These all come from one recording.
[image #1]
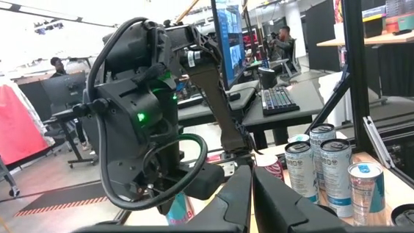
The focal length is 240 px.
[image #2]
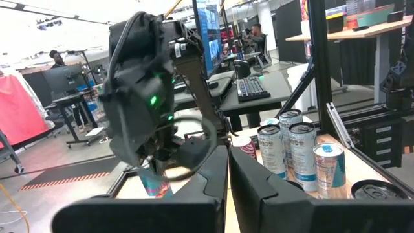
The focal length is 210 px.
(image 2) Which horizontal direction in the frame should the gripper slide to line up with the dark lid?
Right
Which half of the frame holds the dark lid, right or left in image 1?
Right
